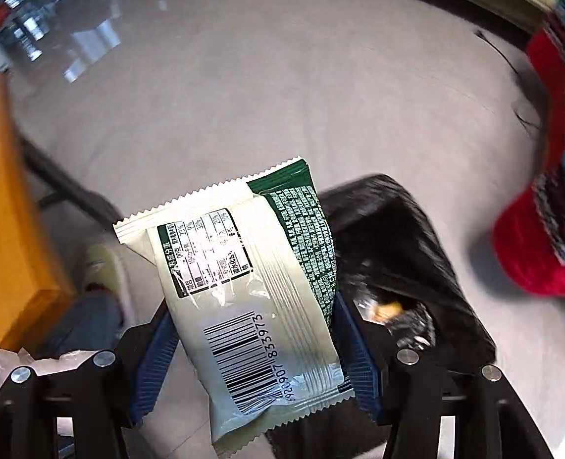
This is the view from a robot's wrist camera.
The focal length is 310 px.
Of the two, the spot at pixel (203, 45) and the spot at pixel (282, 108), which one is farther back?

The spot at pixel (203, 45).

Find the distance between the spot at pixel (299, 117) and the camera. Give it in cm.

About 75.3 centimetres.

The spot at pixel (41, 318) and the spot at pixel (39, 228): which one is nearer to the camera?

The spot at pixel (41, 318).

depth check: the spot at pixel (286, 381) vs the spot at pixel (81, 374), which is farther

The spot at pixel (286, 381).

